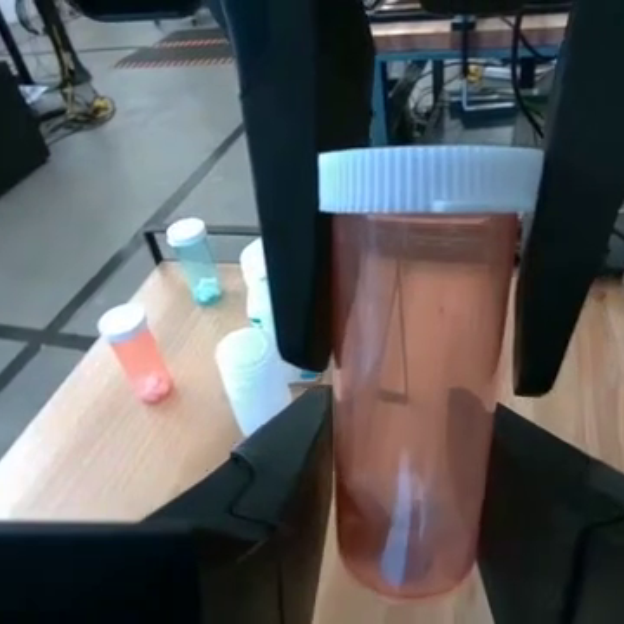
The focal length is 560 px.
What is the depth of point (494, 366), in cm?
8.1
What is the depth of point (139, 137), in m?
3.415
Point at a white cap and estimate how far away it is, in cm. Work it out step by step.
Position in the image: (422, 179)
Opposite edges: (319, 179), (539, 179)
Span in the image = 539 - 319 = 220 px
Actual span ≈ 2.9 cm
Distance = focal length * actual span / span in the image = 560 * 2.9 / 220 = 7.4 cm
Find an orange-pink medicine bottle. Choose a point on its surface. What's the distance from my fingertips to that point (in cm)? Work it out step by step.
Where the fingertips would meet: at (402, 415), depth ≈ 11.0 cm
Orange-pink medicine bottle: at (125, 330), depth ≈ 31.8 cm
Forward = object depth - fingertip depth = 31.8 - 11.0 = 20.8 cm
Right of the fingertips ≈ -13.8 cm
Down from the fingertips ≈ -1.2 cm
Total distance = sqrt(forward^2 + right^2 + down^2) = sqrt(20.8^2 + (-13.8)^2 + (-1.2)^2) = 25.0 cm
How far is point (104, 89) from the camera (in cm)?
420.5
